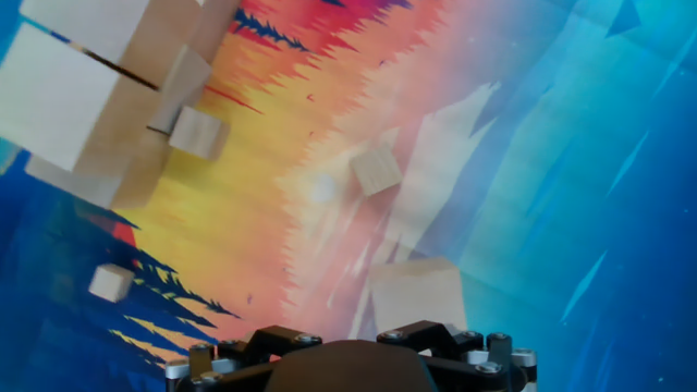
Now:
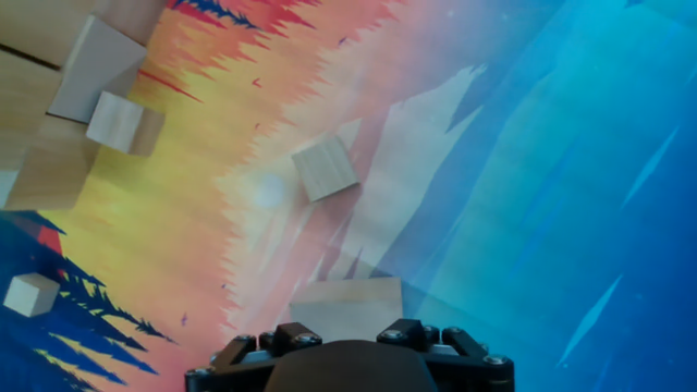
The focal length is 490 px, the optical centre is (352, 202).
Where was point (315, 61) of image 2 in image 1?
[359, 79]
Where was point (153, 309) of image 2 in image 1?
[221, 291]
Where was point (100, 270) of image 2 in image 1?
[173, 259]
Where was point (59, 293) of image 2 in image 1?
[133, 280]
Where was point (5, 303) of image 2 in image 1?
[91, 290]
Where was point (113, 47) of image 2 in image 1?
[194, 68]
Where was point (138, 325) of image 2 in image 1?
[208, 305]
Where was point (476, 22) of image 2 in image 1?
[492, 48]
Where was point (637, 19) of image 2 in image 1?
[617, 47]
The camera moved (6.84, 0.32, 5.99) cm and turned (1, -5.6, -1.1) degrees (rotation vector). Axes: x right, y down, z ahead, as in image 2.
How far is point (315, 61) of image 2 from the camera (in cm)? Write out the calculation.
Same point in image 1: (359, 79)
Lens distortion: small
Without the rotation = (359, 79) rotated by (-1, 5.6, 1.1) degrees = (409, 88)
Disparity in x = 409 - 315 = 94 px
Pixels from centre = 409 - 352 = 57 px
Depth = (focal length · move right - pixels from centre · move ahead) / disparity = (490 · 6.84 - 57 · 5.99) / 94 = (3351.6 - 341.43) / 94 = 3010.17 / 94 = 32.0 cm
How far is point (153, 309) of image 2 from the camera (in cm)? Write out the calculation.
Same point in image 1: (221, 291)
Lens distortion: small
Without the rotation = (221, 291) rotated by (-1, 5.6, 1.1) degrees = (269, 296)
Disparity in x = 269 - 153 = 116 px
Pixels from centre = 269 - 352 = -83 px
Depth = (focal length · move right - pixels from centre · move ahead) / disparity = (490 · 6.84 - (-83) · 5.99) / 116 = (3351.6 - (-497.17)) / 116 = 3848.77 / 116 = 33.2 cm
